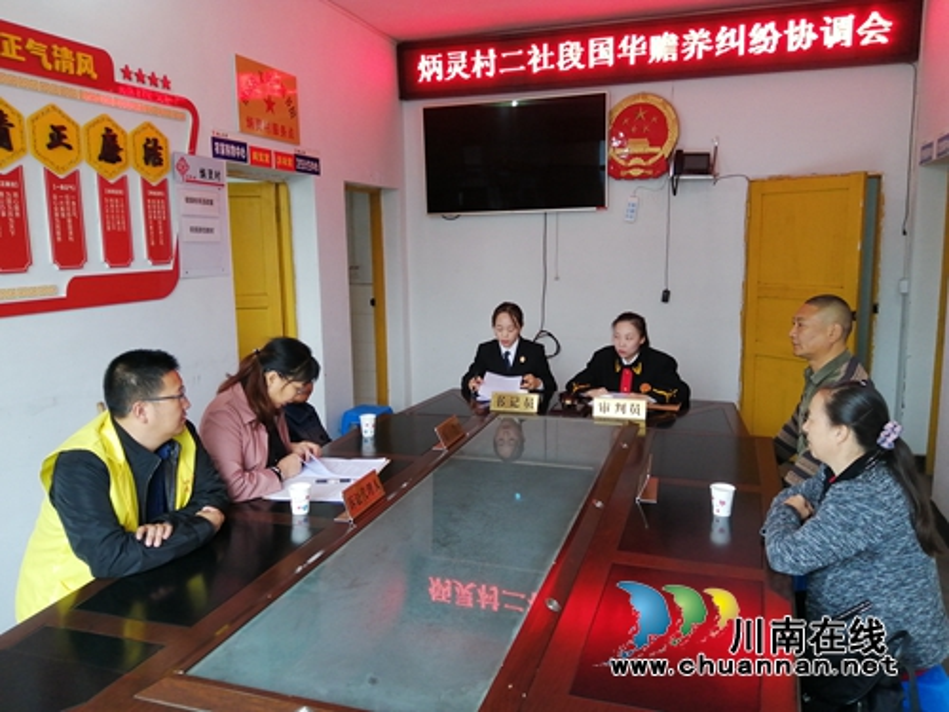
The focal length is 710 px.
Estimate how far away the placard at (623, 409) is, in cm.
326.8
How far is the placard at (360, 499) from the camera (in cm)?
223.7
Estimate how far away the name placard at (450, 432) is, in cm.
294.5
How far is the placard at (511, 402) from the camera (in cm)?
345.7
